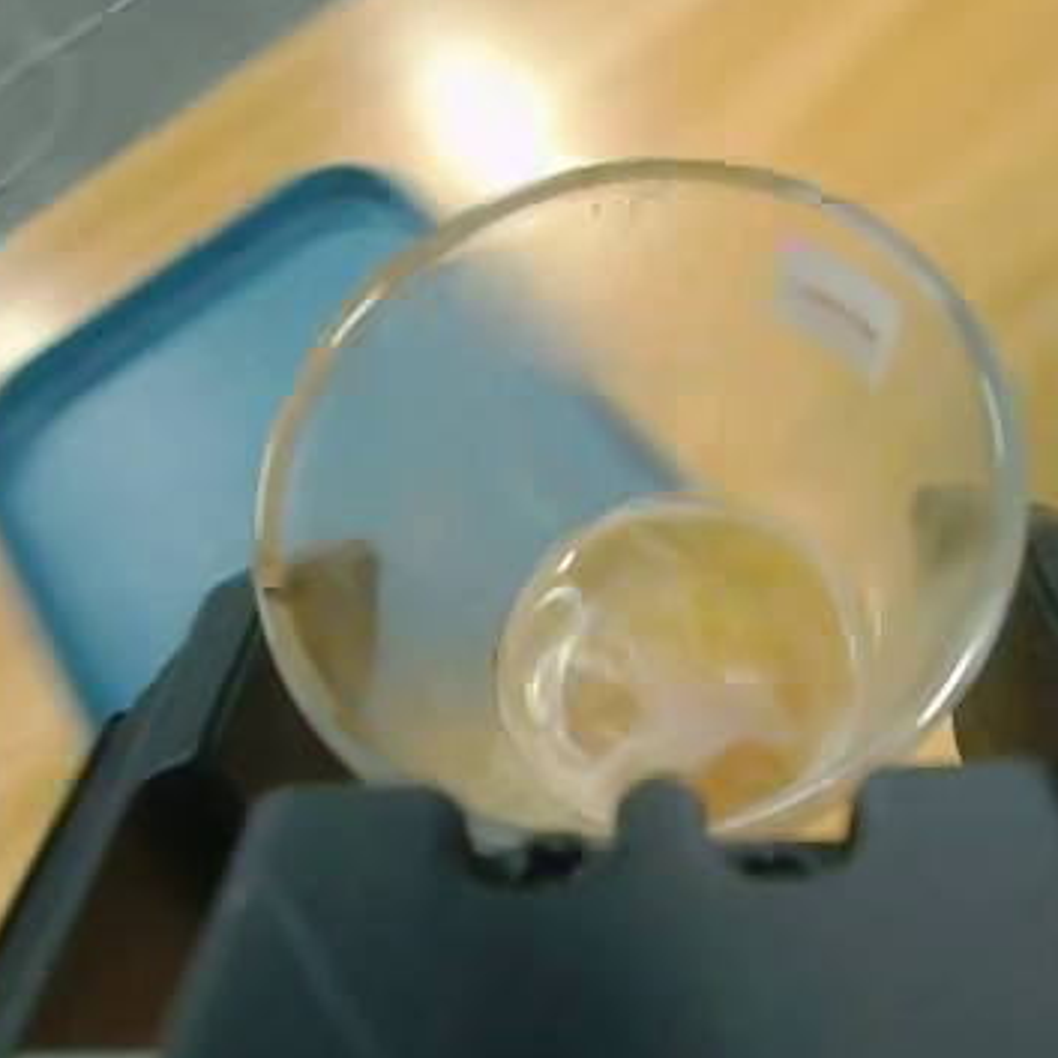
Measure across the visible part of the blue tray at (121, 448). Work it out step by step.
Actual span ≈ 17.1 cm
Opposite edges: (26, 593), (376, 175)
Apparent span = sqrt((376 - 26)^2 + (593 - 175)^2) = 545 px
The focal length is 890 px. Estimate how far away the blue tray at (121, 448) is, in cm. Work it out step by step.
Distance = focal length * actual span / apparent span = 890 * 17.1 / 545 = 27.9 cm
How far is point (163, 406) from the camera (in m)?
0.283
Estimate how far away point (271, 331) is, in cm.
28.7
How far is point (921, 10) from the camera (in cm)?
29.6
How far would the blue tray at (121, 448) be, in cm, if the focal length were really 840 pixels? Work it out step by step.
Distance = focal length * actual span / apparent span = 840 * 17.1 / 545 = 26.4 cm
